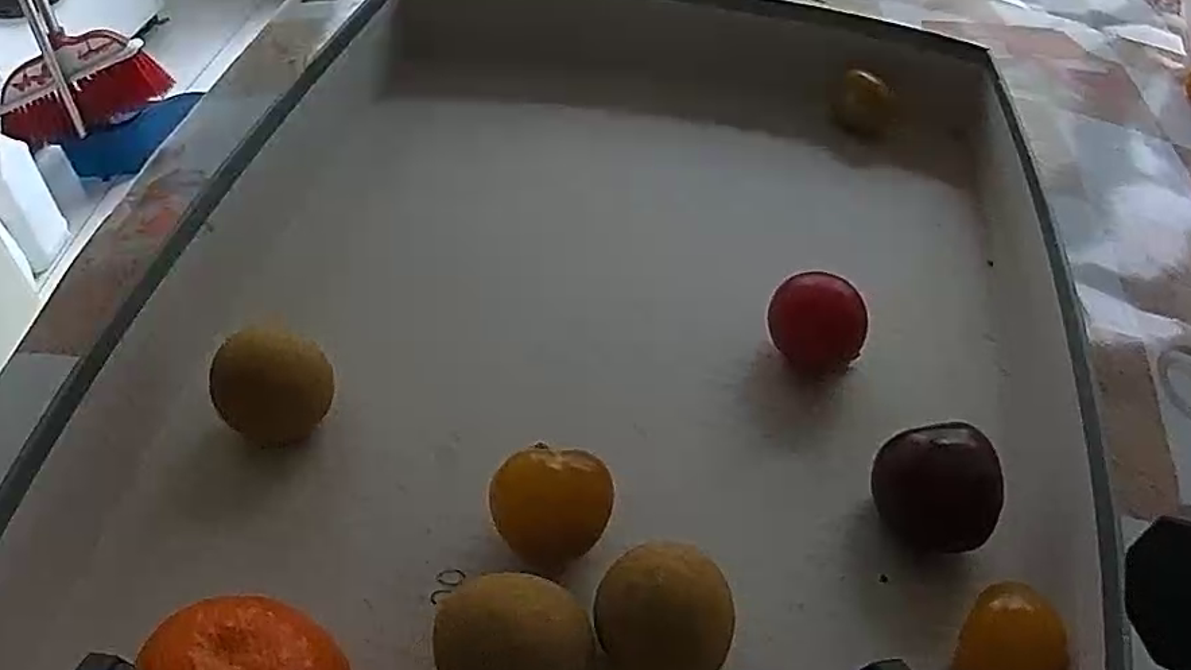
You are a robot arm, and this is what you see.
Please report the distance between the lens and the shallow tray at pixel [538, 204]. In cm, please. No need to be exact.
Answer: 22 cm
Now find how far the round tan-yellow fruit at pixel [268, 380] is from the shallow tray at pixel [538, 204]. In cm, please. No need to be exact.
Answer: 10 cm
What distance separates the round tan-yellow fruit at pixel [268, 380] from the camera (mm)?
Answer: 169 mm
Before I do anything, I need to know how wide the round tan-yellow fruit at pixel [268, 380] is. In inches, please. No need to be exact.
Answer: 1 in
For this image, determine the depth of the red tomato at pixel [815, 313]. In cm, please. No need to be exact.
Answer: 17 cm
